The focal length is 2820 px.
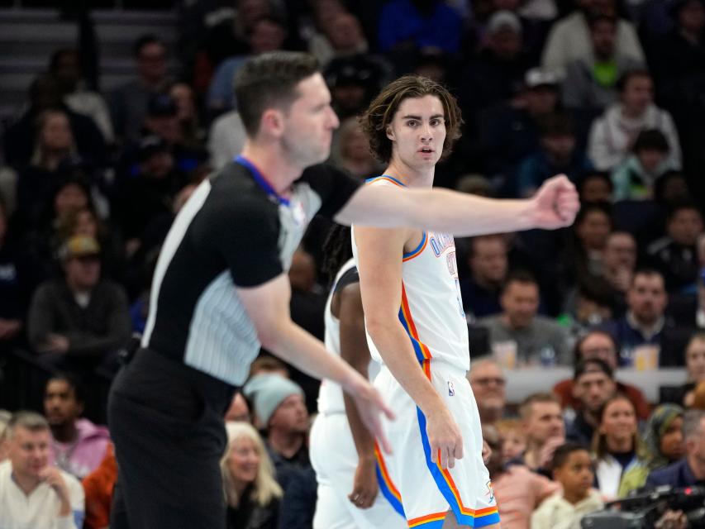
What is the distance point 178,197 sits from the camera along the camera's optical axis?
23292 mm

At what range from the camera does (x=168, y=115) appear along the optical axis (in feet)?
81.3

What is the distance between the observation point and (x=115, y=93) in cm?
2698

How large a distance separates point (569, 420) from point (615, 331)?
2372 millimetres

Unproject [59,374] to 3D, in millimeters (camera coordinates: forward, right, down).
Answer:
(19228, -2004, 748)

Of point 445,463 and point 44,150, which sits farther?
point 44,150

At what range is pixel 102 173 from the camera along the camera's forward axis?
24.5 m

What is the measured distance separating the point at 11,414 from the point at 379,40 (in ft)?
37.8

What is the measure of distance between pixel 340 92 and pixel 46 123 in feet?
8.54

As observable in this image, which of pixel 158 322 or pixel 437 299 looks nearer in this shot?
pixel 158 322

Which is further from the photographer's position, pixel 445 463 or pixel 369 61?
pixel 369 61

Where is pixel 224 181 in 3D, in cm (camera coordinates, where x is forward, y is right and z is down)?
(795, -36, -23)

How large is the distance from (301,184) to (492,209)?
2.07ft

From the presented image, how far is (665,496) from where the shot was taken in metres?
14.6

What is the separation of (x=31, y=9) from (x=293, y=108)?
23.1 m

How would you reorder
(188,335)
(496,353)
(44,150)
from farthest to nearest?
(44,150) > (496,353) > (188,335)

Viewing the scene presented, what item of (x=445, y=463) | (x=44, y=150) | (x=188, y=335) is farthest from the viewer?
(x=44, y=150)

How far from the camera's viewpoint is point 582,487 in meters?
16.2

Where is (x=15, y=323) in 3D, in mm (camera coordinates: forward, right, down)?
(20773, -2488, 436)

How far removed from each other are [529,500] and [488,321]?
4825 mm

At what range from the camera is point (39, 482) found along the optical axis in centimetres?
1607

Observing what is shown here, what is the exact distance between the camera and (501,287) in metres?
22.3

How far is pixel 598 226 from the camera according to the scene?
925 inches
